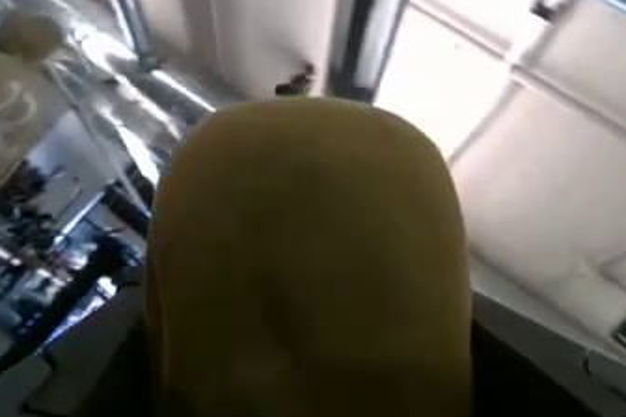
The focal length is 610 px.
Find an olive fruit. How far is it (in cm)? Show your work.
Location: (306, 313)
Edges: (146, 308), (470, 308)
Size in pixels = 470 - 146 = 324 px
Actual size ≈ 4.4 cm
Depth = focal length × actual size / size in pixels = 610 × 4.4 / 324 = 8.3 cm
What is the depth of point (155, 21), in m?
4.17
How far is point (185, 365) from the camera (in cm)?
7.8
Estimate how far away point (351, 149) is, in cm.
8.0
